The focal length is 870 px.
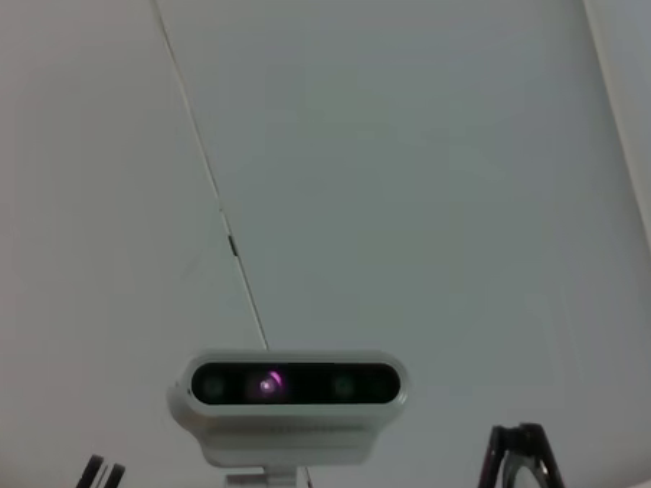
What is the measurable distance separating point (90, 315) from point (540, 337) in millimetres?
410

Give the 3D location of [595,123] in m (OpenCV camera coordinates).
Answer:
(0.253, -0.113, 0.813)

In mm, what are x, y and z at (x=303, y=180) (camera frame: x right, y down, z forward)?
(-20, -56, 777)

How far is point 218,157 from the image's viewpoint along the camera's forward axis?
0.764m

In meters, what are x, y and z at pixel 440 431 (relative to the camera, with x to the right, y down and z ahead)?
(0.107, 0.175, 0.806)

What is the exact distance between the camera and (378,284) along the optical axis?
793 mm

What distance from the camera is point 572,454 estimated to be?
2.703 ft

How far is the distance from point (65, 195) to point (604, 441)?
0.544m

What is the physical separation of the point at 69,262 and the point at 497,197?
1.258 ft

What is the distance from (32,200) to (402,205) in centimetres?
31.7

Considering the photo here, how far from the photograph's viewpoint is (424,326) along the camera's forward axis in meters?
0.801

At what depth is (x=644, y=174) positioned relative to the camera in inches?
31.70

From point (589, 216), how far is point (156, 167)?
0.401 metres

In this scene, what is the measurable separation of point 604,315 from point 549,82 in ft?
0.745

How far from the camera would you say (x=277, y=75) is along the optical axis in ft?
2.516

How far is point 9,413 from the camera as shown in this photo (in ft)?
2.461

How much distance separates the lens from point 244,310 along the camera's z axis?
2.544 ft

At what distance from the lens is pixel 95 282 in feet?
2.475
